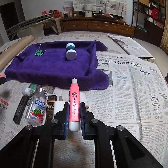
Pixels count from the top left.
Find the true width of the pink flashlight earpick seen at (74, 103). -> approx. 0.015 metres
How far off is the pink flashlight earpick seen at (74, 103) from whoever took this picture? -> approx. 0.119 metres
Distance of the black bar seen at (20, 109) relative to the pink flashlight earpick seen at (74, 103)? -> approx. 0.151 metres
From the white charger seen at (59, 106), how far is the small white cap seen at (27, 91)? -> approx. 0.105 metres
